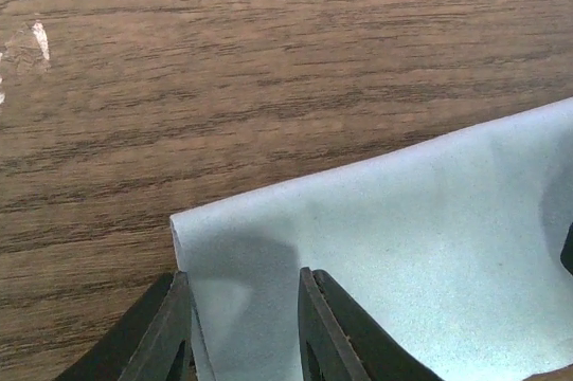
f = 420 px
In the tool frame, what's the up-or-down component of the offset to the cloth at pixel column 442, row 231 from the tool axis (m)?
0.005 m up
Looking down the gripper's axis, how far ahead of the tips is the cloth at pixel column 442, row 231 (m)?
0.017 m
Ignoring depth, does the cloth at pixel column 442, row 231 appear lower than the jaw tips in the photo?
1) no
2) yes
1
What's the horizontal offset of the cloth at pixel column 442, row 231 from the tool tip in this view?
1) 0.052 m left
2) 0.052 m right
2
